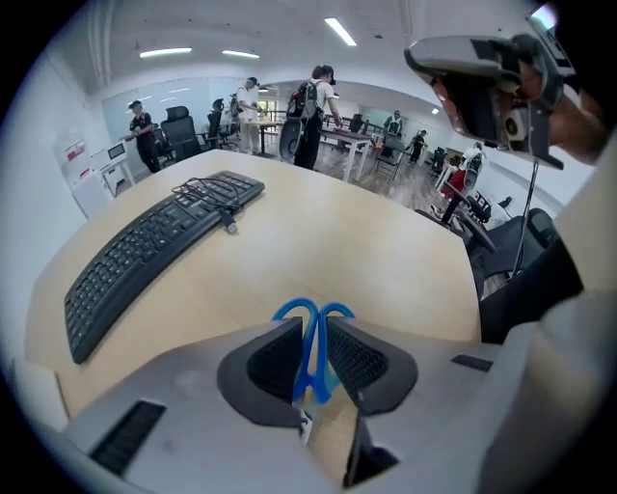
Camera distance of the point at <238, 223>? No need to be exact. 216 mm
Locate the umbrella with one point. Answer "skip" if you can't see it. skip
